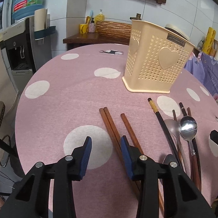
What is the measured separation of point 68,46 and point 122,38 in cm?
43.9

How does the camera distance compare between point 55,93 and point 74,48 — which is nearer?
point 55,93

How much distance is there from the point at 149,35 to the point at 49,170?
0.702ft

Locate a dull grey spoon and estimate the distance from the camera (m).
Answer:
(170, 126), 0.174 m

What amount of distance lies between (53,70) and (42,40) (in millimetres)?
515

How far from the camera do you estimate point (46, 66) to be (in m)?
0.28

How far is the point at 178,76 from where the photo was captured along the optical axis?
35.1 cm

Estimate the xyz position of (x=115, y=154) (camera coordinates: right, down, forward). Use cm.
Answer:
(0.9, 6.3, 13.4)

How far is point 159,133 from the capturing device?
0.536 ft

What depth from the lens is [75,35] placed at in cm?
70.9

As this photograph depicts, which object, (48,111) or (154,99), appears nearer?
(48,111)

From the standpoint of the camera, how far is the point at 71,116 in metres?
0.17

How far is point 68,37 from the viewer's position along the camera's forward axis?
62.1cm

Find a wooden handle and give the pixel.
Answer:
[195,170]

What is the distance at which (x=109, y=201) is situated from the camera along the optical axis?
0.09 m

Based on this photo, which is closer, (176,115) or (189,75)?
(176,115)

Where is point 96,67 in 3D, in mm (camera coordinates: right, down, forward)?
(-36, -122, 284)

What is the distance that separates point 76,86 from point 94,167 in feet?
0.56

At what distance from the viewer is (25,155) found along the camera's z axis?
10.6 centimetres
